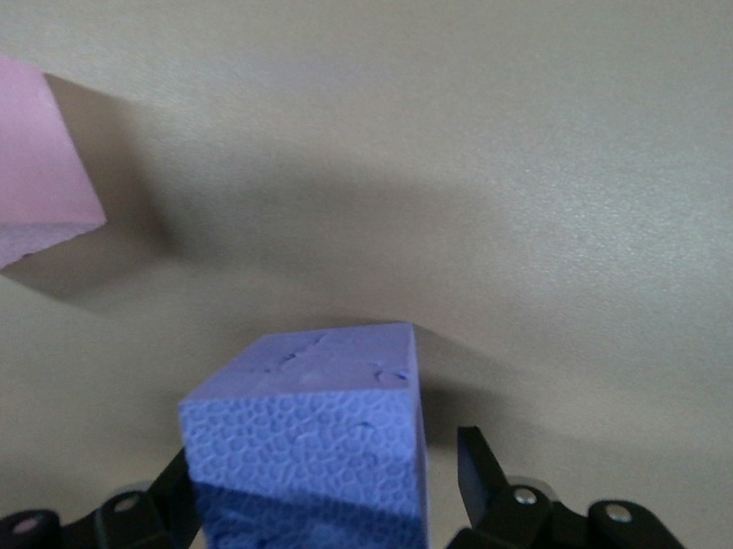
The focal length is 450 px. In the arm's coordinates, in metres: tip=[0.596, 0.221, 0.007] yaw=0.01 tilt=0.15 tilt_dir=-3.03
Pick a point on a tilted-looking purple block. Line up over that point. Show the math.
Tilted-looking purple block: at (304, 437)
Spot straight below the gripper: (340, 437)
Gap right in the picture ≈ 0.002 m
Gap up in the picture ≈ 0.027 m
Picture right, in the arm's axes = (cos(yaw), sin(yaw)) = (cos(0.01), sin(0.01)) = (1.000, 0.010)
Picture up, in the arm's axes = (-sin(yaw), cos(yaw)) = (-0.010, 1.000)
Move = gap right * picture right + gap up * picture up = 0.002 * (1.000, 0.010) + 0.027 * (-0.010, 1.000) = (0.002, 0.027) m
Target = tip + move = (0.596, 0.221) + (0.002, 0.027) = (0.598, 0.248) m
Length of the move = sqrt(0.002^2 + 0.027^2) = 0.027 m
Lined up to begin with (within 0.02 m)? 0.027 >= 0.02, so no
